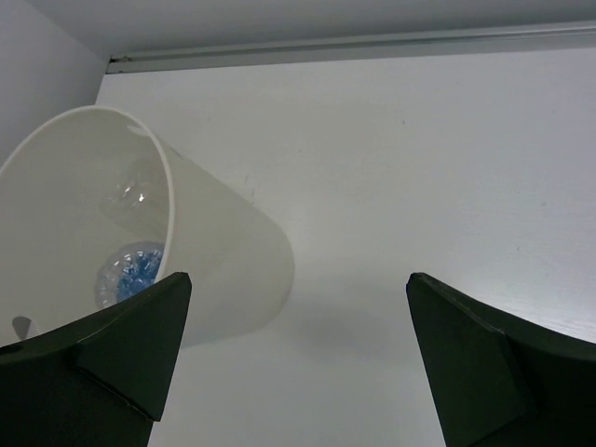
Roughly how far is the surface at (357, 95) from the surface at (284, 126) in the actual scene?
A. 4.1 inches B. 2.3 inches
A
Could you figure out which of the surface at (121, 140) and the surface at (357, 95) is farther away?
A. the surface at (357, 95) B. the surface at (121, 140)
A
Estimate the camera's range to the surface at (284, 126).
A. 11.1 inches B. 19.5 inches
B
How far into the scene is the surface at (115, 327), counting from the camera?
A. 6.2 inches B. 10.9 inches C. 3.6 inches
C
Depth reading at the surface at (0, 142)?
A. 24.0 inches B. 13.4 inches
A
Using depth, how far is the surface at (115, 327) from the surface at (467, 219)?
A. 6.7 inches B. 14.7 inches
B
